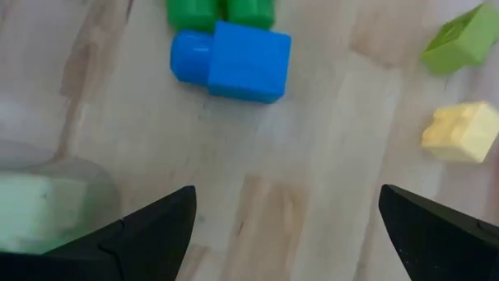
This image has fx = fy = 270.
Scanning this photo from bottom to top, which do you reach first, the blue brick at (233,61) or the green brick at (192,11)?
the blue brick
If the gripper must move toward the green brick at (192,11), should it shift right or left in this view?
left
